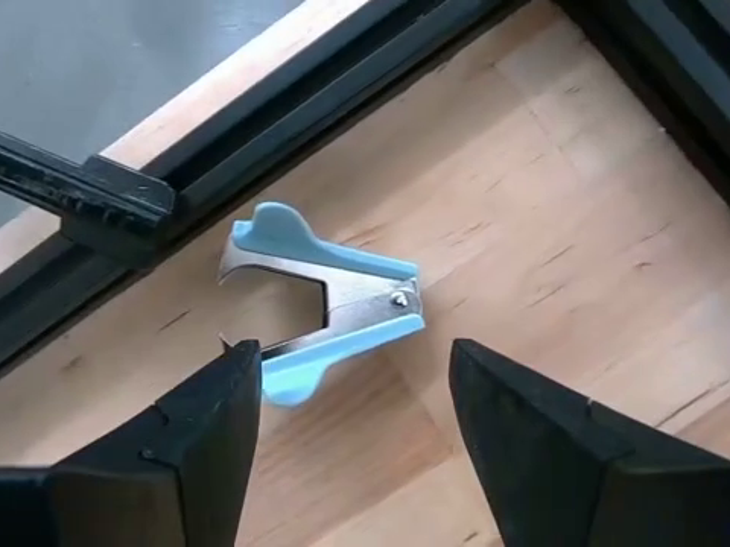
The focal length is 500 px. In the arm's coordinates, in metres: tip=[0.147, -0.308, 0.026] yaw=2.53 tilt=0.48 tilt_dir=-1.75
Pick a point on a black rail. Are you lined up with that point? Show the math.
Black rail: at (279, 139)
Where the gripper would land: (371, 352)
Gap right in the picture ≈ -0.026 m
Gap up in the picture ≈ 0.056 m
Picture right, in the arm's axes = (cos(yaw), sin(yaw)) = (cos(2.53), sin(2.53)) = (-0.819, 0.574)
Picture up, in the arm's axes = (-sin(yaw), cos(yaw)) = (-0.574, -0.819)
Move = gap right × picture right + gap up × picture up = -0.026 × (-0.819, 0.574) + 0.056 × (-0.574, -0.819) = (-0.011, -0.061) m
Target = tip + move = (0.147, -0.308) + (-0.011, -0.061) = (0.136, -0.369) m
Distance to move = √((-0.011)² + (-0.061)²) = 0.062 m
Lined up (within 0.02 m)? 0.062 ≥ 0.02, so no
